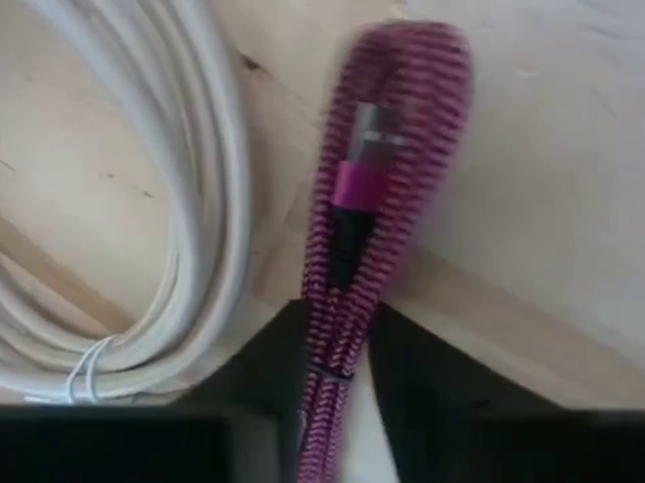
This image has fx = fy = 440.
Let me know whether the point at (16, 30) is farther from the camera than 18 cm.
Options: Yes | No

No

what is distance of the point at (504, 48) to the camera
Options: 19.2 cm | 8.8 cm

8.8 cm

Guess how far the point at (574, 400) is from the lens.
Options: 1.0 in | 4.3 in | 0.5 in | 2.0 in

4.3 in

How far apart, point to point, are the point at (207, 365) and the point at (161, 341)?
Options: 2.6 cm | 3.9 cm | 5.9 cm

2.6 cm

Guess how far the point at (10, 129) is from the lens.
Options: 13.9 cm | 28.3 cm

13.9 cm

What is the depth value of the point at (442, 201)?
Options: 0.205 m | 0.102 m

0.102 m

